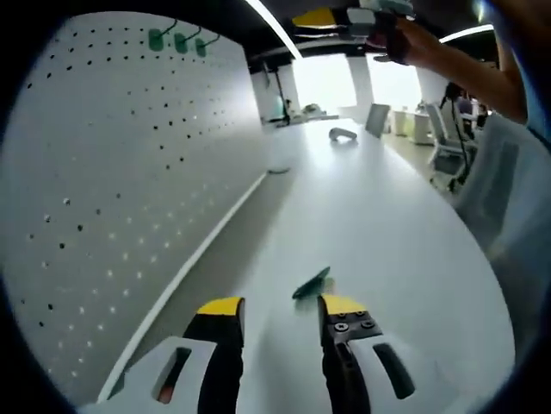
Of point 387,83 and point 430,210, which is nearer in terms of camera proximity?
point 430,210

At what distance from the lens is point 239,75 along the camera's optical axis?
13.00 inches

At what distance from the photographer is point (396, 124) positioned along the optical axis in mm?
3821

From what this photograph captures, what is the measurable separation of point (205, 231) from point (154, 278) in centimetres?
10.8

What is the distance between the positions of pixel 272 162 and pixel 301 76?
521.0 cm

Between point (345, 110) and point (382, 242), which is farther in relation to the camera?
point (345, 110)

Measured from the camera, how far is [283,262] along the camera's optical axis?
198mm

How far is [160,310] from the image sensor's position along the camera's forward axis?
154 mm

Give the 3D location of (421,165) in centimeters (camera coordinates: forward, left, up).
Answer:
(222.5, -230.4, 73.9)

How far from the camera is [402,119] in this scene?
3.60m

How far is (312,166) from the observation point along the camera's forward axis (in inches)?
18.15

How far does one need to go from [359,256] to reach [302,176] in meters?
0.27

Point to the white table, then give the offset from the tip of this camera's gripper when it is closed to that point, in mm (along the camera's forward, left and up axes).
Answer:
(387,250), offset (51, -124, 7)

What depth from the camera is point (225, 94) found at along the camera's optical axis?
287mm

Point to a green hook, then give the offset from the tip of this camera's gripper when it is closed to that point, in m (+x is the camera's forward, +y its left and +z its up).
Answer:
[311,283], offset (0.026, -0.031, -0.013)

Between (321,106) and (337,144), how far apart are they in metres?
4.81

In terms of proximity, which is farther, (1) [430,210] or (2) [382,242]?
(1) [430,210]

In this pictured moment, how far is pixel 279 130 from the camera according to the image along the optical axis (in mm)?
1468

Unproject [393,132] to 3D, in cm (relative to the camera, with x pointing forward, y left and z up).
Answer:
(408.9, -326.1, 222.0)
